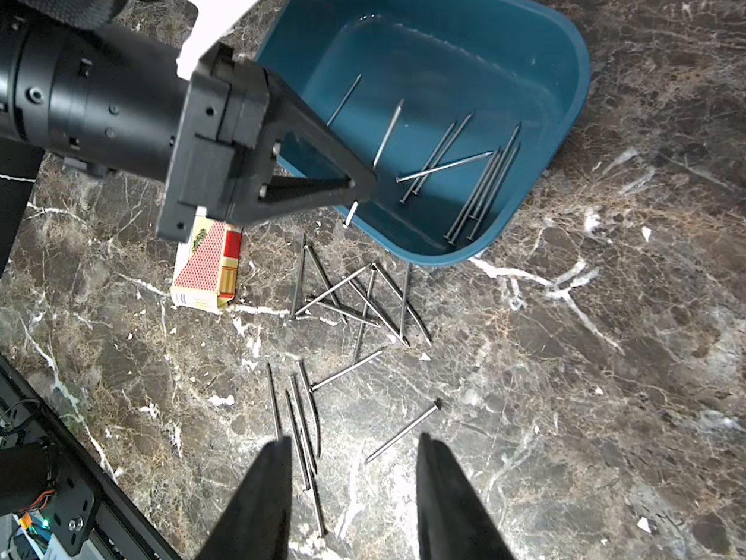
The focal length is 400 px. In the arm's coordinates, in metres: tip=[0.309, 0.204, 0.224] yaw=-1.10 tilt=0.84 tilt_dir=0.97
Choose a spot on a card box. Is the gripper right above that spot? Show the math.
Card box: at (209, 264)
Going straight down, the gripper lands at: (495, 377)
Error right in the picture ≈ -0.254 m
Error up in the picture ≈ 0.088 m
Picture right, in the arm's axes = (cos(yaw), sin(yaw)) = (cos(-1.10), sin(-1.10)) = (0.454, -0.891)
Picture up, in the arm's axes = (-sin(yaw), cos(yaw)) = (0.891, 0.454)
Move = error right × picture right + error up × picture up = -0.254 × (0.454, -0.891) + 0.088 × (0.891, 0.454) = (-0.037, 0.266) m
New position = tip + move = (0.309, 0.204) + (-0.037, 0.266) = (0.272, 0.470) m
Distance to move = √((-0.037)² + 0.266²) = 0.269 m
Lined up (within 0.02 m)? 0.269 ≥ 0.02, so no
